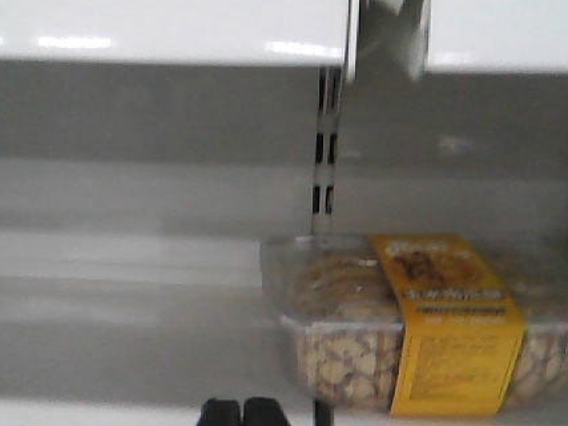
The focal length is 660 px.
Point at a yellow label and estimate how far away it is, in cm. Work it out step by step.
Location: (442, 322)
Edge pixels: (405, 328), (522, 317)
Size in the image = √((522 - 405)² + (328 - 317)²) = 118 px
Real size ≈ 7.3 cm
Distance = focal length × real size / size in the image = 660 × 7.3 / 118 = 40.8 cm
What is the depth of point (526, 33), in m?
0.187
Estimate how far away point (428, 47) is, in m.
0.190
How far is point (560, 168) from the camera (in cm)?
57.1
